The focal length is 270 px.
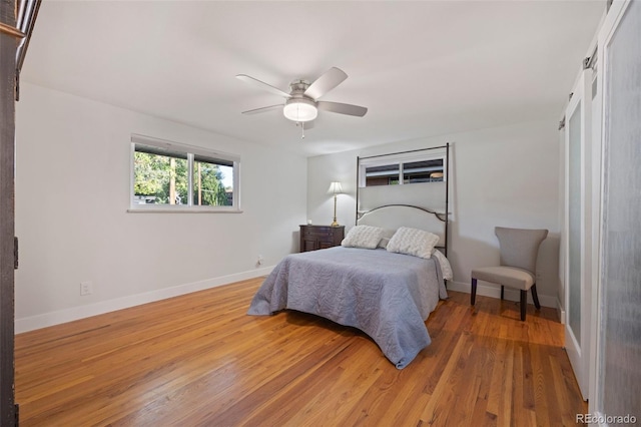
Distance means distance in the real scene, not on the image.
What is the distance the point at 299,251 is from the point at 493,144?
372 centimetres

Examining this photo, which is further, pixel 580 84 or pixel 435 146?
pixel 435 146

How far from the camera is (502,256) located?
11.1 feet

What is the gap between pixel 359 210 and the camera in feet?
15.9

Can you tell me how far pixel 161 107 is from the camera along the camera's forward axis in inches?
120

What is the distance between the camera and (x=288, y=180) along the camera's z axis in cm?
528

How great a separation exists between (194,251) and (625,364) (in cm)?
407

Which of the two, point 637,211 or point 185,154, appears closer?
point 637,211

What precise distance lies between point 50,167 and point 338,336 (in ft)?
10.7

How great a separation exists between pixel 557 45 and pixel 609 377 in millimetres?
2051

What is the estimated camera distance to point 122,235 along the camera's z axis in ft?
10.3

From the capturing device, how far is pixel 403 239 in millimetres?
3578

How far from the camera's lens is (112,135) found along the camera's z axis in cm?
305

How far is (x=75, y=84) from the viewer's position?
2.53m

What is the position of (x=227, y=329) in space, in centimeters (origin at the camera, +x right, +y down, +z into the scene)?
(-90, 112, 259)

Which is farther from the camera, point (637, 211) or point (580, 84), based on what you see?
point (580, 84)

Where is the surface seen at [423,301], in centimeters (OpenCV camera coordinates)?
(102, 87, 266)

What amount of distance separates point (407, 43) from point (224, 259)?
3660mm

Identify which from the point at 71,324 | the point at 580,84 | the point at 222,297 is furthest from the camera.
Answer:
the point at 222,297

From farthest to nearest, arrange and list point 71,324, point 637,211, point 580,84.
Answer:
point 71,324
point 580,84
point 637,211

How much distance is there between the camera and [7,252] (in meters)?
0.80

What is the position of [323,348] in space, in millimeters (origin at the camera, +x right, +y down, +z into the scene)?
(21, 1134, 2248)

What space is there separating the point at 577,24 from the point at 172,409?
11.0ft
